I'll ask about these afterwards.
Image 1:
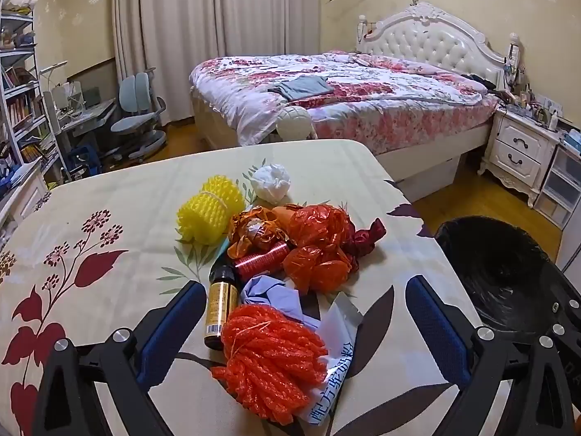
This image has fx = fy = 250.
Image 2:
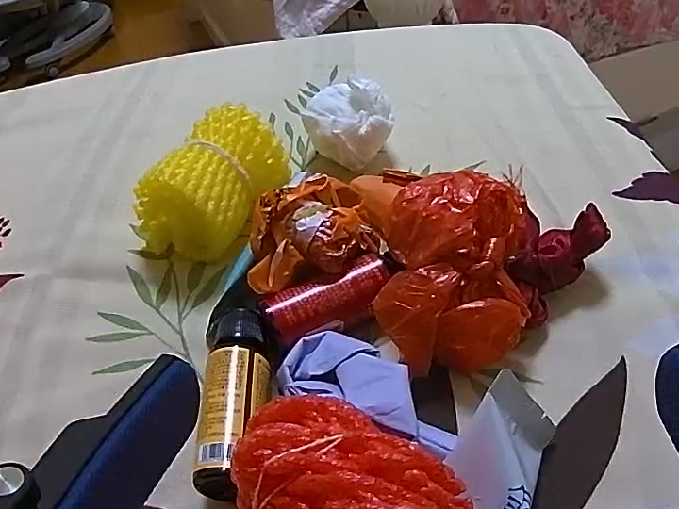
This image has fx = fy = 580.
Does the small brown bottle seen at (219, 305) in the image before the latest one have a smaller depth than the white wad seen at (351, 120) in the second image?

yes

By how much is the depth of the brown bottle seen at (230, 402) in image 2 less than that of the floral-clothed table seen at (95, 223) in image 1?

10.8 centimeters

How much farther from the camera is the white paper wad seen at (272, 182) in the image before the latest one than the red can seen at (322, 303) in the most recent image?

7.6 centimeters

